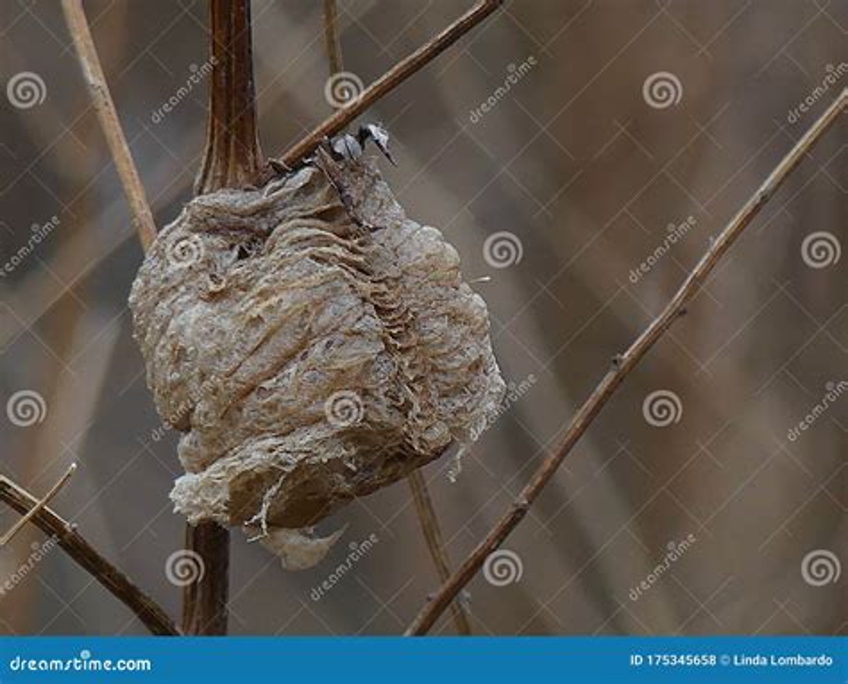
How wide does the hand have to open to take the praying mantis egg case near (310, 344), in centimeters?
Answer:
2.6 cm.
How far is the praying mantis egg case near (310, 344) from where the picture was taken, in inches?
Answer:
5.7 in.
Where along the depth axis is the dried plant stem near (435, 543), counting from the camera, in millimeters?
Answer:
175 mm.
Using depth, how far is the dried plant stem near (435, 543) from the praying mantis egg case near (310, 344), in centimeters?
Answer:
3.6 cm.
